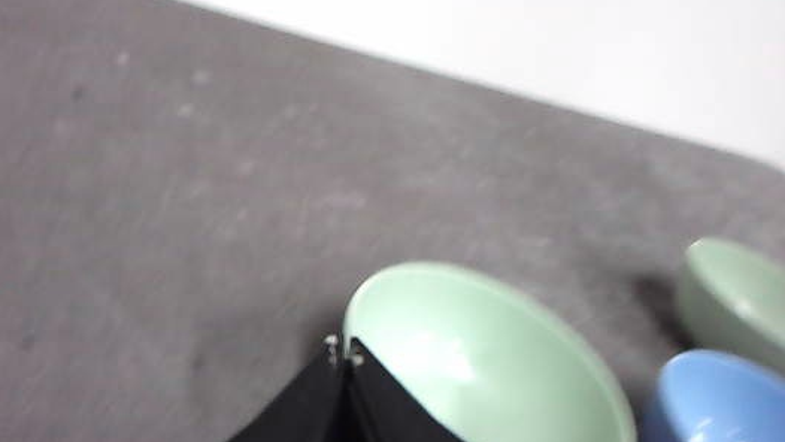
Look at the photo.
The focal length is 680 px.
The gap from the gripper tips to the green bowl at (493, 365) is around 245 millimeters.
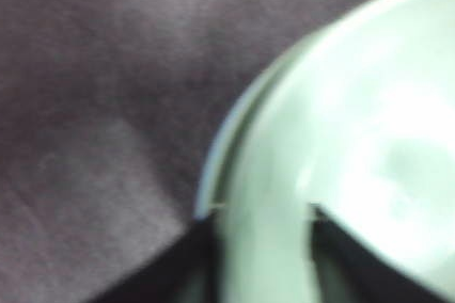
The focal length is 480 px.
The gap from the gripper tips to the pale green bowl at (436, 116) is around 93 millimeters.
